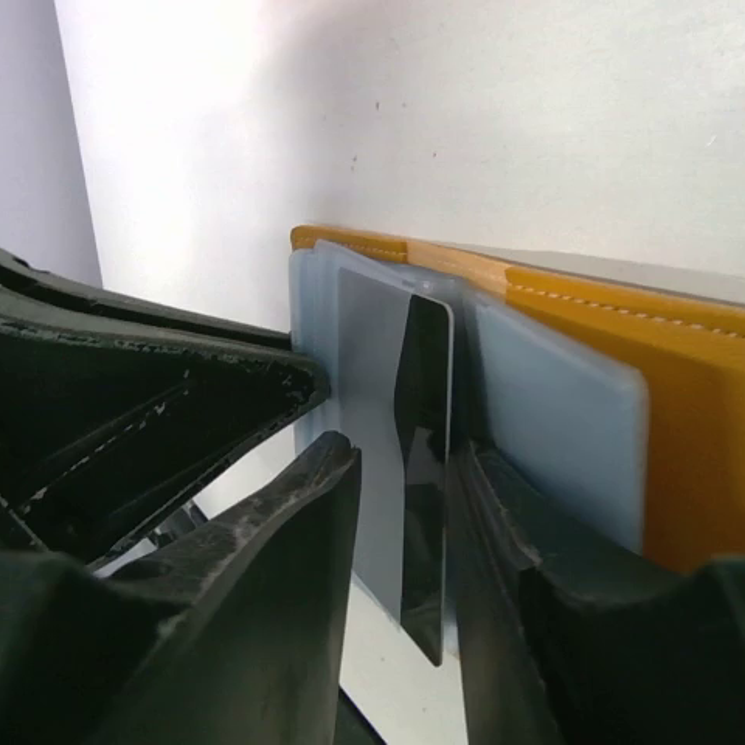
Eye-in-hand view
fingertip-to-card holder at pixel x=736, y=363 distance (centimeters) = 8
